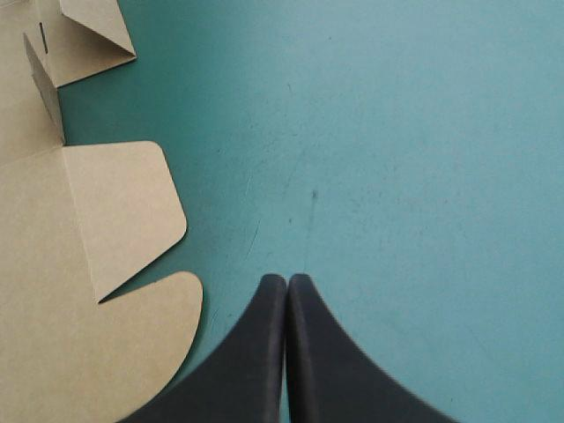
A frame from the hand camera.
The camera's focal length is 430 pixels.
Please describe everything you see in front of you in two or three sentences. A tan cardboard piece with cut, folded flaps, possibly an opened box, lies along the left side of a blue-green surface. The rest of the surface is mostly bare apart from small specks and a dark mark near the middle. Two dark gripper fingers reach in from the bottom edge.
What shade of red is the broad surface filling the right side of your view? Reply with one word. Teal
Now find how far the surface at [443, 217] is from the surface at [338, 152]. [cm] 12.6
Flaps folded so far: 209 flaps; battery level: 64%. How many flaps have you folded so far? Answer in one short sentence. I have folded 209 flaps so far.
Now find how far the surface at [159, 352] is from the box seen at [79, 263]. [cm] 12.0
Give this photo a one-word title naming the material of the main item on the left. Cardboard
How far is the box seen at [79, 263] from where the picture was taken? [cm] 42.9
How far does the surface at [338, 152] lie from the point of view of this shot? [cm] 47.3
